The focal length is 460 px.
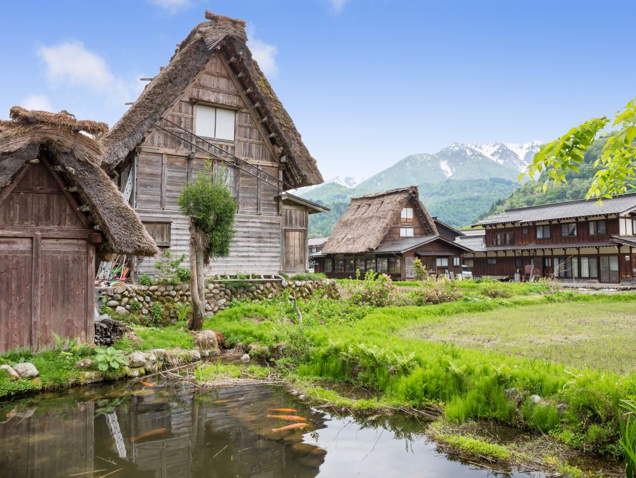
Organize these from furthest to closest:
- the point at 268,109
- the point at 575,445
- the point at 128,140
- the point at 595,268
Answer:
the point at 595,268 → the point at 268,109 → the point at 128,140 → the point at 575,445

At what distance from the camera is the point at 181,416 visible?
6.85 metres

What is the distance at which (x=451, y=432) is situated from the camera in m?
5.98

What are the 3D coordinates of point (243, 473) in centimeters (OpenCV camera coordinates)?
(-81, 257, 503)

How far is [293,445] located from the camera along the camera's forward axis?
19.0ft

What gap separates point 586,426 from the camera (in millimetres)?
5324

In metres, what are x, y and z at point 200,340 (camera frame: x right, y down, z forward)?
(-2.90, 2.50, 11.36)

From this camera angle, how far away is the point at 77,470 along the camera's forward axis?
5.11 metres

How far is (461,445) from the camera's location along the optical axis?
18.3 ft

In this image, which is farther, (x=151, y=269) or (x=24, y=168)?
(x=151, y=269)

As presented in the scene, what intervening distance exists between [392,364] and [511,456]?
106 inches

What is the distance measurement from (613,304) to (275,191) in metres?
13.8

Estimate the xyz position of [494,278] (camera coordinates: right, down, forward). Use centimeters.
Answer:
(1508, 337, 3922)

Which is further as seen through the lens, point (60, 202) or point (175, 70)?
point (175, 70)

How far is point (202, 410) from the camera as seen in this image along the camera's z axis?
7.16 metres

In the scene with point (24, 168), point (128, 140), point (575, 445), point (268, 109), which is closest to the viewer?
point (575, 445)

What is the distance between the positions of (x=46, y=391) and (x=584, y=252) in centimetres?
3500

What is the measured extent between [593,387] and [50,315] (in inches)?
377

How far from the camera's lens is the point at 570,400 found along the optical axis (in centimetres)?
546

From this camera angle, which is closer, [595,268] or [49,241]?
[49,241]

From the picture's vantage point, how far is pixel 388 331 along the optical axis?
1148 cm

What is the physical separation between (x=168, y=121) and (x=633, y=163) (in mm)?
14179

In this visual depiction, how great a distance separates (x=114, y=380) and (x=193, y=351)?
201cm
